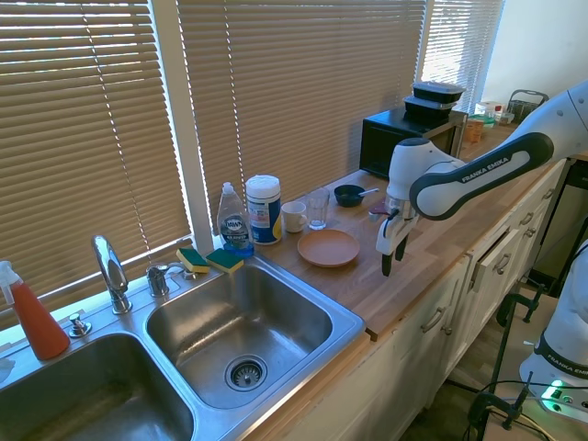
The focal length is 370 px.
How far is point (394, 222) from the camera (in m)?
0.864
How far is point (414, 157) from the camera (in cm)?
80.8
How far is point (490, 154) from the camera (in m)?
0.671
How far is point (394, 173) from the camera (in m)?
0.845
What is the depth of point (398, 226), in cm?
87.2
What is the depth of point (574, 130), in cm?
62.1
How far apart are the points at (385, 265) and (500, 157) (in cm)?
39.3
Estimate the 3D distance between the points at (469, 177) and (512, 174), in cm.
6.8
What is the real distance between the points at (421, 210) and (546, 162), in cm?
22.7
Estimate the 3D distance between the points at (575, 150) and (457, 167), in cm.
20.1
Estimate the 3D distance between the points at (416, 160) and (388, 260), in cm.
26.5
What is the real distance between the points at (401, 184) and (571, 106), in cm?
33.2
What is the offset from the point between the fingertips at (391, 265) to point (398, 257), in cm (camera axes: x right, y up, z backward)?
2.5, 2.0, -2.6
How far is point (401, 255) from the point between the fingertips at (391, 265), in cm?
4.3
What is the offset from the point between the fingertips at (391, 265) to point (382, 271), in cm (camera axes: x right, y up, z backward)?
-3.3, -1.0, 3.5
